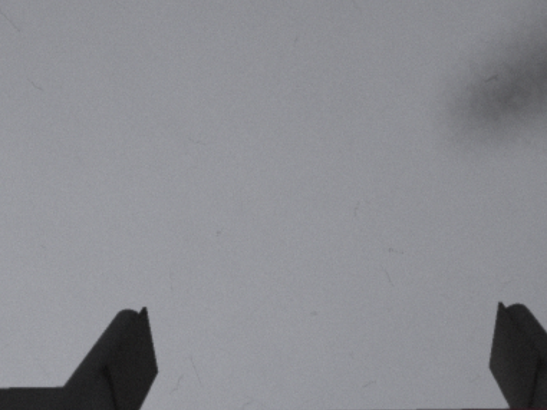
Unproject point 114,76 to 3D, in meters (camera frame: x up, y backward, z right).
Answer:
(0.057, -0.234, -0.071)

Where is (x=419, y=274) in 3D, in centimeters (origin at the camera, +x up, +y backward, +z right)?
(-3.2, -21.3, 6.7)

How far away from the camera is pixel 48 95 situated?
0.831ft

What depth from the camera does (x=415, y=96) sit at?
7.28 inches

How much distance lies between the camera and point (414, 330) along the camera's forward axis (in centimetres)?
22.6

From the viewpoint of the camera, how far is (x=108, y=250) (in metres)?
0.282

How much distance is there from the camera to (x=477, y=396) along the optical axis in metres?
0.226

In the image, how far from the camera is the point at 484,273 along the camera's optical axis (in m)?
0.200

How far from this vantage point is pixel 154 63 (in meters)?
0.224

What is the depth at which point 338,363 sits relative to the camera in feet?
0.827

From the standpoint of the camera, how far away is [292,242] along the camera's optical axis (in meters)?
0.233
